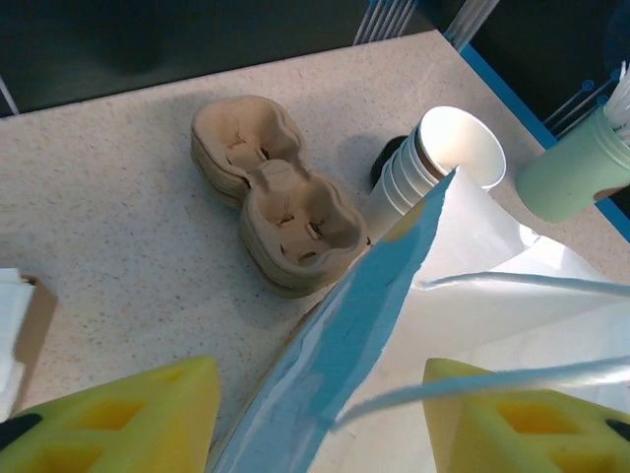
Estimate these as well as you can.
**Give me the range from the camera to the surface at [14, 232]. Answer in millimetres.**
363 millimetres

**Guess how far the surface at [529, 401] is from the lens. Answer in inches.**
2.7 inches

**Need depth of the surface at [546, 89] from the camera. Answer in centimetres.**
71.2 centimetres

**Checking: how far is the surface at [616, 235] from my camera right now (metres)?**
0.638 metres

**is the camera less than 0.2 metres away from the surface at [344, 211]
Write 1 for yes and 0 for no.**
0

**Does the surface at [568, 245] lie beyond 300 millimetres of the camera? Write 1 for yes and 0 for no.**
1

